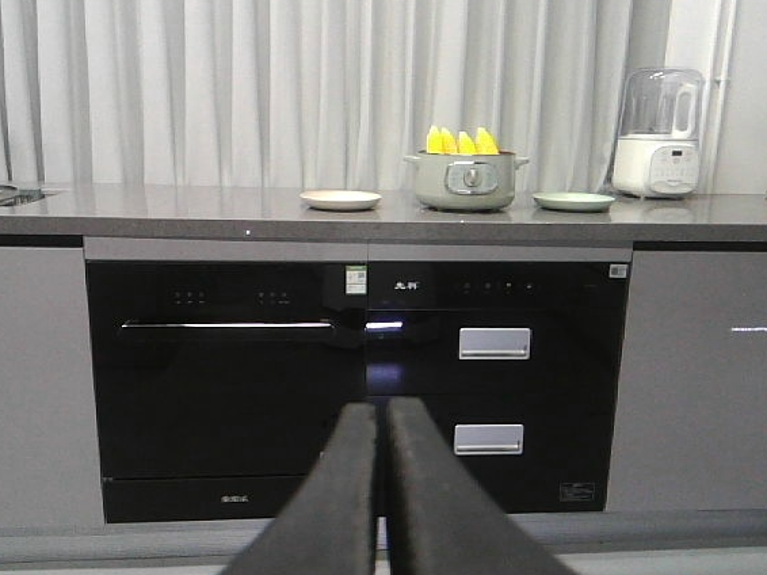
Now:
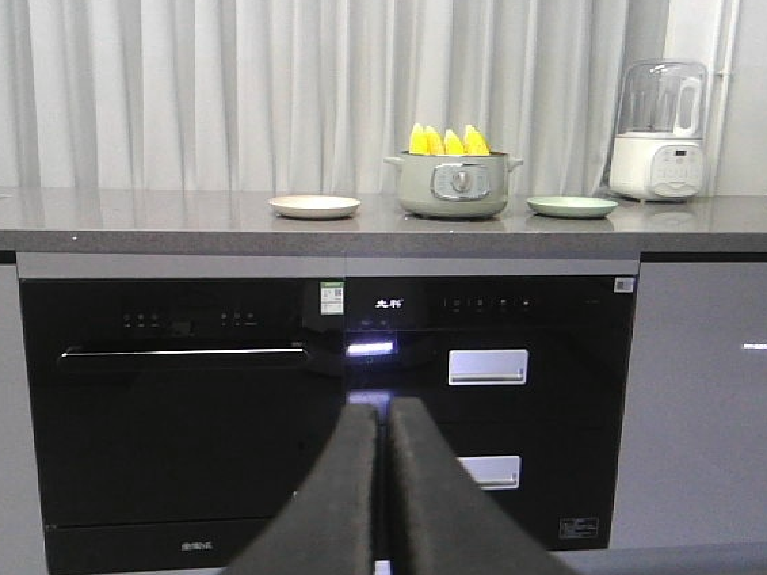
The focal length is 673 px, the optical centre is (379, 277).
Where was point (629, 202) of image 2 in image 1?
[630, 199]
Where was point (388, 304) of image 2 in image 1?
[405, 286]
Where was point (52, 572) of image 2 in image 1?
[108, 520]
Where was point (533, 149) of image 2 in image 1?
[541, 149]
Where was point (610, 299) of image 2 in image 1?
[606, 283]
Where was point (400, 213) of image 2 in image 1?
[417, 206]
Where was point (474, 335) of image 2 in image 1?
[482, 315]
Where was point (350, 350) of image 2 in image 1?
[370, 327]
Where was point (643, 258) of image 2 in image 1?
[635, 247]
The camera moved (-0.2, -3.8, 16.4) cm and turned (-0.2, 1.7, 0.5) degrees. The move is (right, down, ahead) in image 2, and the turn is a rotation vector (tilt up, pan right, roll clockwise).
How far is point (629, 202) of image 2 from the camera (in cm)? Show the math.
Match in image 1: (630, 199)
Lens distortion: small
Corrected for the turn = (630, 199) rotated by (0.2, -1.7, -0.5) degrees = (607, 195)
Disparity in x = 607 - 629 = -22 px
Pixels from centre = 607 - 379 = 228 px
Depth = (focal length * move right - pixels from centre * move ahead) / disparity = (673 * (-0.2) - 228 * 16.4) / (-22) = (-134.6 - 3739.2) / (-22) = -3873.8 / (-22) = 176.1 cm
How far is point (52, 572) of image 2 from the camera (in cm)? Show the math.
Match in image 1: (108, 520)
Lens distortion: small
Corrected for the turn = (108, 520) rotated by (0.2, -1.7, -0.5) degrees = (87, 523)
Disparity in y = 523 - 572 = -49 px
Pixels from centre = 523 - 277 = 246 px
Depth = (focal length * move down - pixels from centre * move ahead) / disparity = (673 * (-3.8) - 246 * 16.4) / (-49) = (-2557.4 - 4034.4) / (-49) = -6591.8 / (-49) = 134.5 cm
